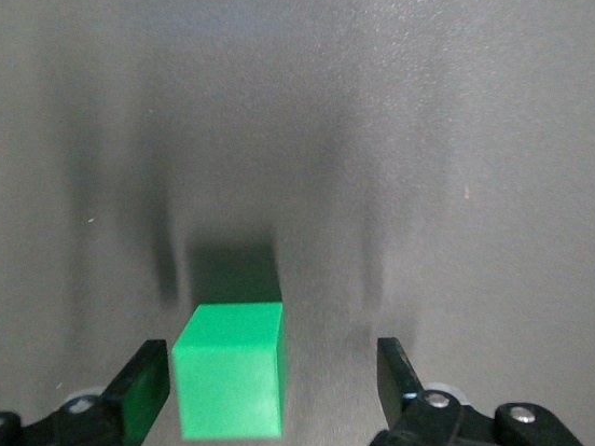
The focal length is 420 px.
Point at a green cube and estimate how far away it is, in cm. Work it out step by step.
Location: (230, 351)
Edges: (227, 303), (231, 438)
Apparent size = sqrt((231 - 227)^2 + (438 - 303)^2) = 135 px
Real size: about 4.8 cm
Distance from the camera = focal length * real size / apparent size = 420 * 4.8 / 135 = 14.9 cm
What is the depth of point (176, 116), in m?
0.15
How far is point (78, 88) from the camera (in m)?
0.15
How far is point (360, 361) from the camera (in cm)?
17.4
